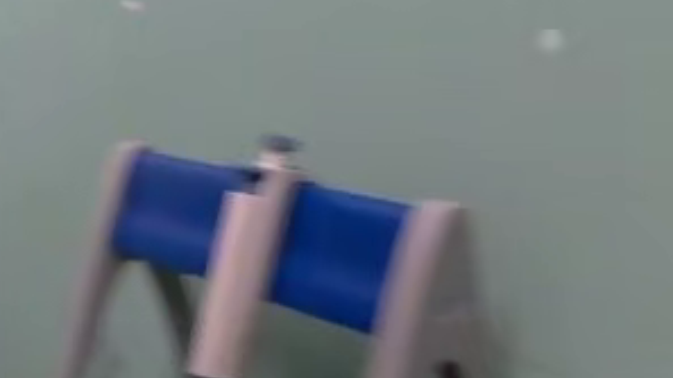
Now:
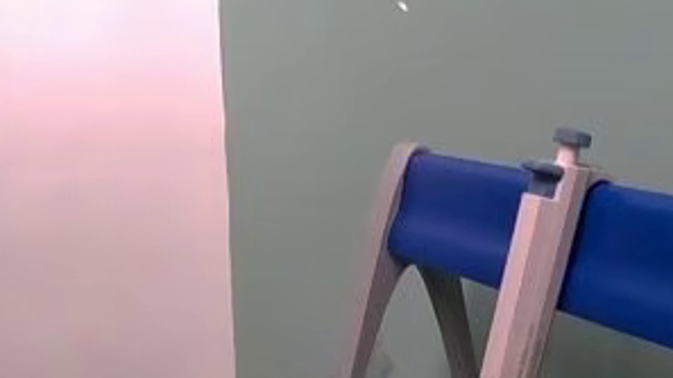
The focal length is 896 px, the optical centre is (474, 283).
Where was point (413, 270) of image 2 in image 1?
[140, 266]
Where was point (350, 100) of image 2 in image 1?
[81, 94]
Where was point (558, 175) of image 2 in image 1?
[263, 175]
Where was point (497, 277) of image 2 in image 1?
[207, 269]
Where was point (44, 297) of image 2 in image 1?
out of view
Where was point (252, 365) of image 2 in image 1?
out of view
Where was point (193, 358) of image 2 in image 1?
out of view
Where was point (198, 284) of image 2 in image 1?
out of view
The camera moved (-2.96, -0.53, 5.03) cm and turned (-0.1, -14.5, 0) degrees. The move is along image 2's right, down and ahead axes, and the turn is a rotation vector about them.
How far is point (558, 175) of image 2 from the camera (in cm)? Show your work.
Match in image 1: (263, 175)
Lens distortion: small
Without the rotation = (263, 175) rotated by (0.1, 14.5, 0) degrees = (494, 176)
Disparity in x = 494 − 558 = -64 px
Pixels from centre = 494 − 474 = 20 px
Depth = (focal length × move right − pixels from centre × move ahead) / disparity = (896 × (-2.96) − 20 × 5.03) / (-64) = (-2652.16 − 100.6) / (-64) = -2752.76 / (-64) = 43.0 cm
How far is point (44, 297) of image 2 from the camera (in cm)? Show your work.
Match in image 1: out of view, so can't triangulate
Depth by eye ≈ 99.7 cm
